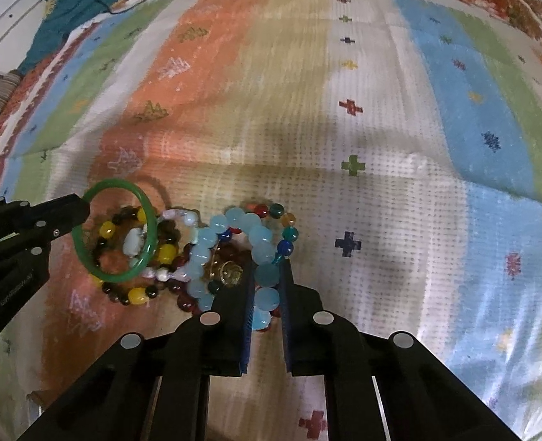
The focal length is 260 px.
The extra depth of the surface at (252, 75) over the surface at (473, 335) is 9.3 cm.
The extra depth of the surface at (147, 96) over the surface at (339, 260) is 7.5 cm.
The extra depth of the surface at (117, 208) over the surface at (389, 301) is 4.7 cm.
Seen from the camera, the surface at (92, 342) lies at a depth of 14.9 cm.
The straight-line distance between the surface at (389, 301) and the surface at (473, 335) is 7.3 cm.
